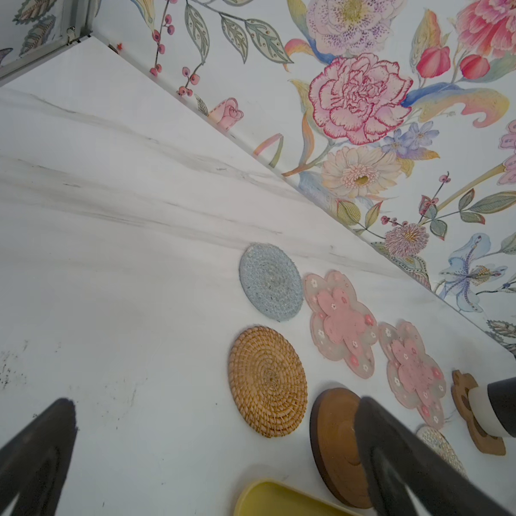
Robot: what's my move to the yellow tray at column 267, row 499 in my own frame, on all axes? Estimate: 48 mm right, 214 mm down and 77 mm forward.
Which way is the rattan coaster at column 267, row 375, left or right of the gripper jaws? Hmm, right.
Give the along-axis distance from the fingertip plane to the rattan coaster at column 267, row 375. Something like 168 mm.
Compute the distance along the gripper's forward axis from the finger tips to the pink flower coaster at column 344, row 323. 280 mm.
Does reaching the pink flower coaster at column 344, row 323 mean moving the hand left or right? The answer is right.
